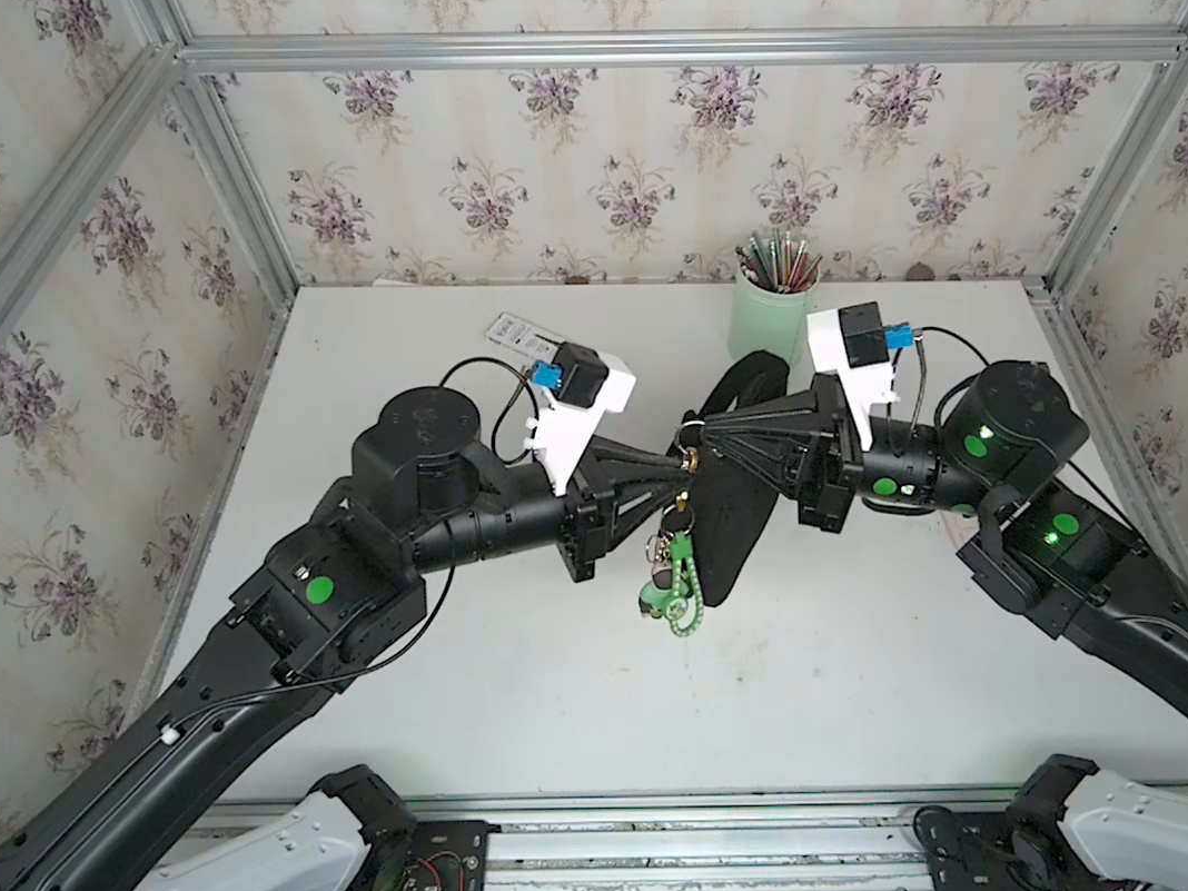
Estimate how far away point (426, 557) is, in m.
0.499
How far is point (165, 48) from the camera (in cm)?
92.9
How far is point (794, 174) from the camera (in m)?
1.145
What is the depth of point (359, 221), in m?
1.190
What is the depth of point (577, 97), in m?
1.055
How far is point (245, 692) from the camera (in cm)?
42.5
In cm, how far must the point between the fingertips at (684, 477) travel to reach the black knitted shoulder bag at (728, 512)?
4.8
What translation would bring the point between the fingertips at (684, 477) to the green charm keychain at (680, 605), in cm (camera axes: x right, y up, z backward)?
-0.2, -10.4, -3.6
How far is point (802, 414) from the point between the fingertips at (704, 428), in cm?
6.9
